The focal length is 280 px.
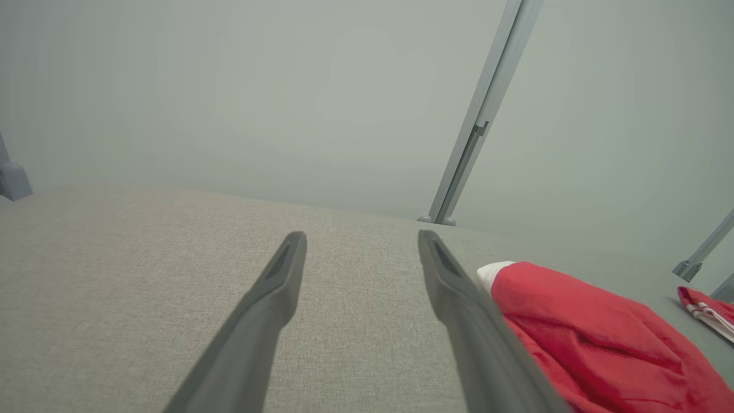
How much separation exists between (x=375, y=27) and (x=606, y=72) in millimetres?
531

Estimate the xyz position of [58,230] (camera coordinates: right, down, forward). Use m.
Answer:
(-0.297, 0.011, 0.254)

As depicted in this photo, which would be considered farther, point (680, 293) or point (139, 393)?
point (680, 293)

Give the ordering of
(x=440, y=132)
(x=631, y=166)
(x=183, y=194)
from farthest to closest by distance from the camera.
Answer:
(x=631, y=166)
(x=440, y=132)
(x=183, y=194)

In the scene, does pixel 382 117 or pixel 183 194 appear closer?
pixel 183 194

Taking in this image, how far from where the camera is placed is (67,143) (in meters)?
0.533

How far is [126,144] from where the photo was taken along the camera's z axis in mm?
553

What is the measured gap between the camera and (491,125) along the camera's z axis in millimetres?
652

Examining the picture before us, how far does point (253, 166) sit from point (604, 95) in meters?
0.820

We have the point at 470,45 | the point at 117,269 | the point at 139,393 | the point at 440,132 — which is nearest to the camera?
the point at 139,393

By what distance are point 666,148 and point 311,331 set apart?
102.1 centimetres

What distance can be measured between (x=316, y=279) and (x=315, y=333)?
0.194 feet

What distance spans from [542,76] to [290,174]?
59.8 centimetres

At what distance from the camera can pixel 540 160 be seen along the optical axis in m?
0.708

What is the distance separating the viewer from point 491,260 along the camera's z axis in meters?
0.364

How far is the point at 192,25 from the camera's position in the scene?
1.541ft

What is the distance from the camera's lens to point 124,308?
0.644 feet

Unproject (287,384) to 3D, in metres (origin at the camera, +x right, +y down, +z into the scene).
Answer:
(-0.051, 0.104, 0.176)

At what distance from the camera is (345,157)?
0.636 meters

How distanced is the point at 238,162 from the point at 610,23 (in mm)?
842

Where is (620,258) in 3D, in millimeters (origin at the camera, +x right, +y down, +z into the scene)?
(461, 72, 500)

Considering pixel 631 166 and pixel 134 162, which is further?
pixel 631 166

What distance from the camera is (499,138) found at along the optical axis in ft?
2.203
